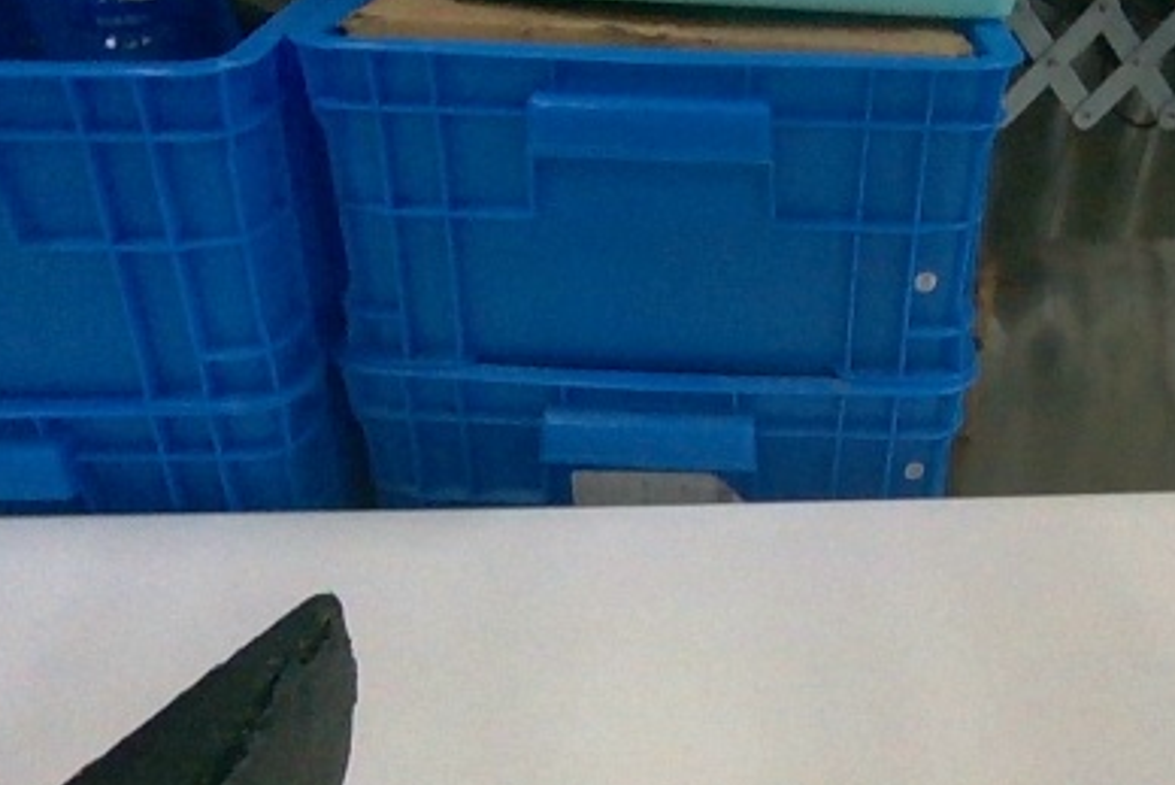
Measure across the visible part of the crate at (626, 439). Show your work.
Physical size ~ 29.4 cm
Edges: (365, 431), (950, 449)
Size in the image = sqrt((950 - 365)**2 + (449 - 431)**2) = 585 px
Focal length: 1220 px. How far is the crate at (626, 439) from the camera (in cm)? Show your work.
Distance = focal length * physical size / size in the image = 1220 * 29.4 / 585 = 61.3 cm
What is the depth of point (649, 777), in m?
0.439
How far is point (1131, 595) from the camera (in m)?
0.536
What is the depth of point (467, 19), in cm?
54.7
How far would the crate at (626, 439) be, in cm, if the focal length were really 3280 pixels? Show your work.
Distance = focal length * physical size / size in the image = 3280 * 29.4 / 585 = 164.8 cm
